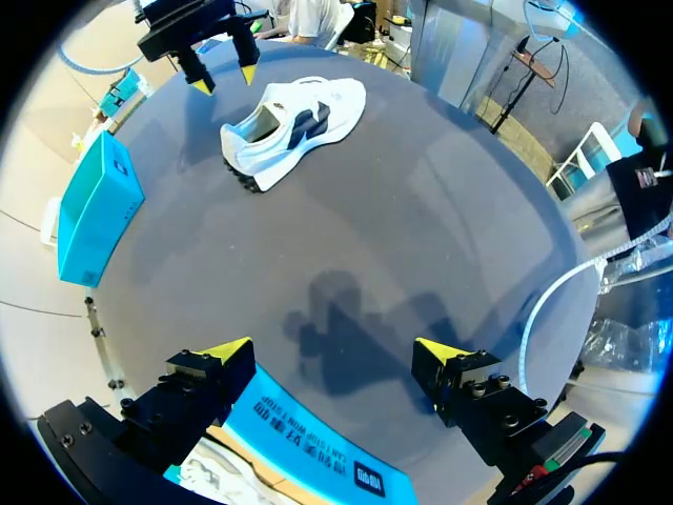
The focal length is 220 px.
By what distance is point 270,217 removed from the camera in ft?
1.080

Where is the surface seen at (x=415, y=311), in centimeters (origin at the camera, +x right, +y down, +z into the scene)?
(11.2, 7.5, 28.8)

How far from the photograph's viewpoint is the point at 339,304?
296 millimetres

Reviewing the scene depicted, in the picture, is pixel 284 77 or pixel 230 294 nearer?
pixel 230 294

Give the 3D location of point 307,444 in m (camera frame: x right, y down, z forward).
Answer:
(-0.031, 0.216, 0.189)

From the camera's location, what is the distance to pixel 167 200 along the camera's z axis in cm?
35.5

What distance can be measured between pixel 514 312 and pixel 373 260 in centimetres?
26.4

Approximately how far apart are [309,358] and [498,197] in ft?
1.379

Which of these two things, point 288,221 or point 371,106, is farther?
point 371,106

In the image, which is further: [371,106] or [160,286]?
[371,106]

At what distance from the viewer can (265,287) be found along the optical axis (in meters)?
0.306

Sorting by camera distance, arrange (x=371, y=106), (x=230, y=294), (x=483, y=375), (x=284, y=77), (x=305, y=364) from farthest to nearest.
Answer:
(x=284, y=77) > (x=371, y=106) > (x=230, y=294) > (x=305, y=364) > (x=483, y=375)

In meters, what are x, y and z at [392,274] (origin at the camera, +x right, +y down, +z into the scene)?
(0.080, 0.023, 0.301)

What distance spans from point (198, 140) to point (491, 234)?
622mm

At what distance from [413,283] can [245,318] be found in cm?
24.6

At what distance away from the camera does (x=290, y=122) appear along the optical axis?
0.263 m

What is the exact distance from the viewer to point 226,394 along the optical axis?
0.070m

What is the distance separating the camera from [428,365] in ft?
0.309

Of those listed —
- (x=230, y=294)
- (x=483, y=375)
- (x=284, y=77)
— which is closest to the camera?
(x=483, y=375)

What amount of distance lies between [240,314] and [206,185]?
0.246 metres

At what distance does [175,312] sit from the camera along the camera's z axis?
304mm

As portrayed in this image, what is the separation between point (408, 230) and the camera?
0.313 meters

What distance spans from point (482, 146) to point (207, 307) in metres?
0.591
